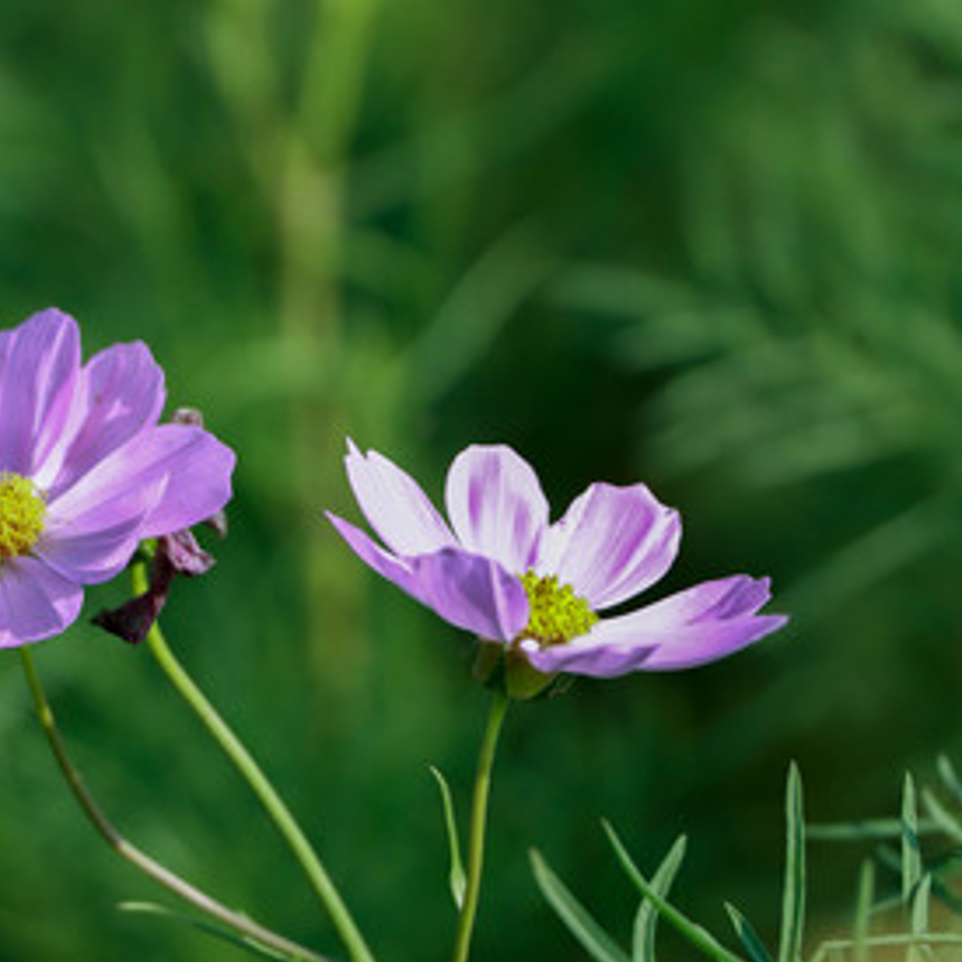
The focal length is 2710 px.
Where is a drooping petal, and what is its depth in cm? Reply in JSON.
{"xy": [683, 627], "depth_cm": 40.0}
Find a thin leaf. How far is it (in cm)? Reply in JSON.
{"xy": [648, 956], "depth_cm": 39.6}
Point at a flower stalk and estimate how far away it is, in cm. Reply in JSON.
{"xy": [358, 949], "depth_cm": 38.8}
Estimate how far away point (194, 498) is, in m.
0.393
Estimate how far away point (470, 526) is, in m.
0.430
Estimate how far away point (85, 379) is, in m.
0.439
